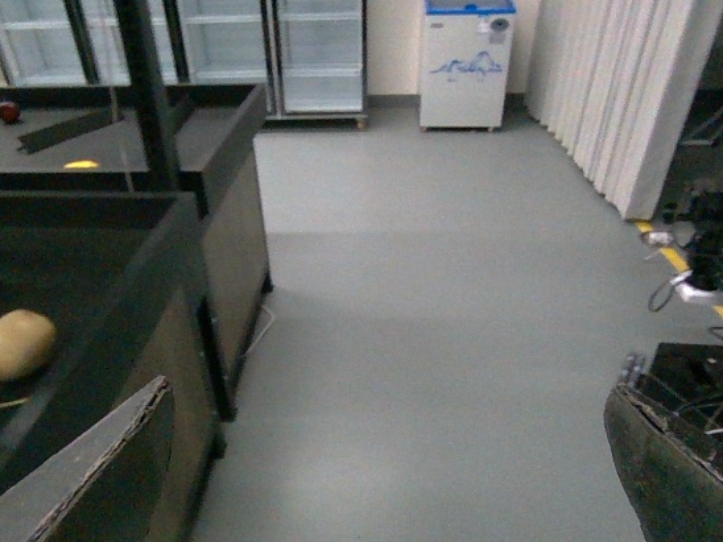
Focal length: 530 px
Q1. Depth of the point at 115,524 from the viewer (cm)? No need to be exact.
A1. 8

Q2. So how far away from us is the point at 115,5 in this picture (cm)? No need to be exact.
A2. 90

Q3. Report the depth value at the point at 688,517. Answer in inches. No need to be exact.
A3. 3

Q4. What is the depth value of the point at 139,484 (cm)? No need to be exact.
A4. 8

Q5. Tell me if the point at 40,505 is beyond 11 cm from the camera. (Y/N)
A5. N

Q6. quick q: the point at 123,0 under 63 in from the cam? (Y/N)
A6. Y

